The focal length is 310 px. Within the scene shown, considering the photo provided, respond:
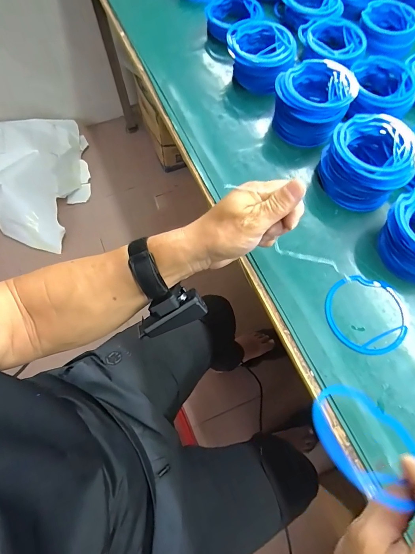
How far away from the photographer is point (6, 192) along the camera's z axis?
3.759ft

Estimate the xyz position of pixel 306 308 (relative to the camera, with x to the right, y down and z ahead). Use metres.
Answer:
(0.119, 0.038, 0.367)

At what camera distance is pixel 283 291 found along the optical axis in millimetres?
375

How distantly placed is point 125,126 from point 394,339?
1471 millimetres

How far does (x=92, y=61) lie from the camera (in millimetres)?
1245

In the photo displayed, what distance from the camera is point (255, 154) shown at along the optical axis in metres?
0.458

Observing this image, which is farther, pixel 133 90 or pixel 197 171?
pixel 133 90

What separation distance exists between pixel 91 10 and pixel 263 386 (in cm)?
137.2

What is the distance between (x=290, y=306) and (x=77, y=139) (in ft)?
4.419

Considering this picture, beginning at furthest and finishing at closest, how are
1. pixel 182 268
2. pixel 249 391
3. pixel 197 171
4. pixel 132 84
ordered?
pixel 132 84 → pixel 249 391 → pixel 197 171 → pixel 182 268

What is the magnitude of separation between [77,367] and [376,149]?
55.1cm

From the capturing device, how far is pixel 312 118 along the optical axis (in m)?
0.435

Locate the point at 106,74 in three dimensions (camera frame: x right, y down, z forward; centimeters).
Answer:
(-42.9, -86.0, 130.6)

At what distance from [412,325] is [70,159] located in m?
1.387

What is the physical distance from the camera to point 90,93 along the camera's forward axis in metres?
1.388

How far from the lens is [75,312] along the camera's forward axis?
1.044ft

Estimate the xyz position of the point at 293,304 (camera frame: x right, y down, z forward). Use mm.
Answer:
(104, 34, 370)

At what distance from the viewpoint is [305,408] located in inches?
38.90

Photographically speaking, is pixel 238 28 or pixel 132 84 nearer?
pixel 238 28

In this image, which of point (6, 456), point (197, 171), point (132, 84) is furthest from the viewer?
point (132, 84)

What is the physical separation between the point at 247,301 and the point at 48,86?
1244 mm

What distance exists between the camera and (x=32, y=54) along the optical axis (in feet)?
3.848
